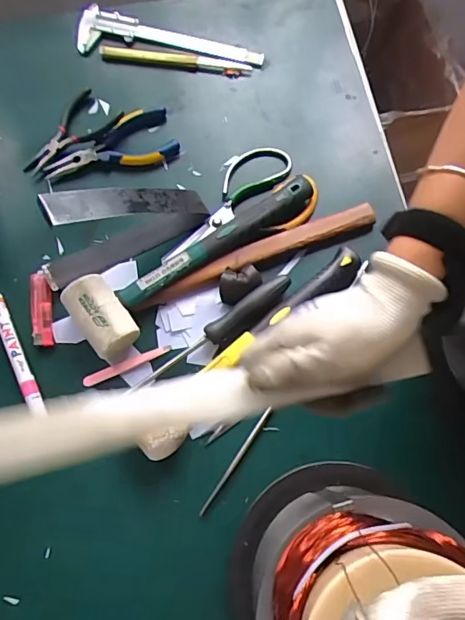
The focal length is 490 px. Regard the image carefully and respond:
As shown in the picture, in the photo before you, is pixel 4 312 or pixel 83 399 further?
pixel 4 312

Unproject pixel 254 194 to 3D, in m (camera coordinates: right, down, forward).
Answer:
(0.025, -0.131, 0.549)

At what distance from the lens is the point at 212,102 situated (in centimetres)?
58.4

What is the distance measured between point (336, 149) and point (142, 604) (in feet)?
1.72

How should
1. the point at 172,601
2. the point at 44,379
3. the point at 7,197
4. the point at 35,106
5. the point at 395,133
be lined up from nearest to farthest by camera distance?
the point at 172,601 → the point at 44,379 → the point at 7,197 → the point at 35,106 → the point at 395,133

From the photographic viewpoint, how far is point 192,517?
46.0 centimetres

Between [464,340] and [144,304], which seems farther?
[144,304]

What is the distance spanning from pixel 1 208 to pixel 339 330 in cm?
43.1

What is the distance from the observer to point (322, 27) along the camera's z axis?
0.62 meters

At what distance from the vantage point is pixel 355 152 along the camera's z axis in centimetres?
58.1

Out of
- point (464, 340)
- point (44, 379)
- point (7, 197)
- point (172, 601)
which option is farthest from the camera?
point (7, 197)

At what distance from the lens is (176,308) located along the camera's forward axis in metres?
0.51

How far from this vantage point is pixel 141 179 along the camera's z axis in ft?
1.86

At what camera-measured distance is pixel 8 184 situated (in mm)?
556

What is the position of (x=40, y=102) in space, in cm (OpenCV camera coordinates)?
(-24.4, -26.3, 61.5)

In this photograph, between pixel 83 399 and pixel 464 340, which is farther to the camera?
pixel 464 340

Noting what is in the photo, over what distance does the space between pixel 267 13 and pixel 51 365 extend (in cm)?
51.5

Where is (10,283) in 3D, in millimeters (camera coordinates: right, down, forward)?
(-240, -29, 523)

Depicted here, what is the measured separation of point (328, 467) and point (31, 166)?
1.518 ft

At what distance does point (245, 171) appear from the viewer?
0.56 m

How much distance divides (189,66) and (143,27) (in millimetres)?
77

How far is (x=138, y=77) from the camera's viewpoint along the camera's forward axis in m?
0.61

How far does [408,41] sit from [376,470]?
3.752 feet
